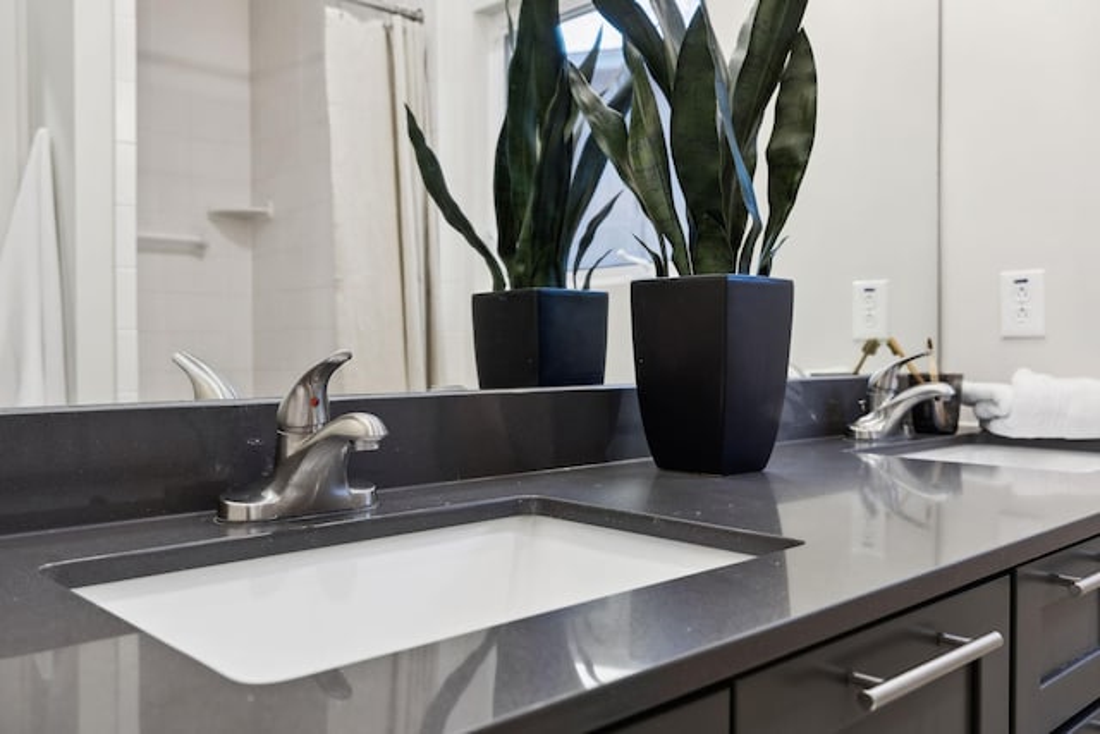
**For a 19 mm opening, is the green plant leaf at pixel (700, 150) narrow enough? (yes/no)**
no

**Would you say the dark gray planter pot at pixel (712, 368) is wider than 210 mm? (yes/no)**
no

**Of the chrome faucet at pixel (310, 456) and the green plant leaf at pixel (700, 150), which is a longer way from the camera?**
the green plant leaf

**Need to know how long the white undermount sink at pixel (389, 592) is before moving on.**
approximately 459 mm

